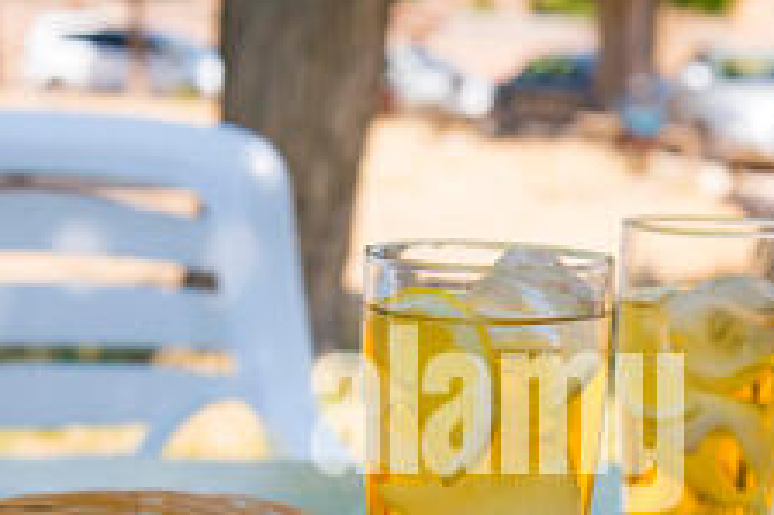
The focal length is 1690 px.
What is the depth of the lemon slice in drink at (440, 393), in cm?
72.5
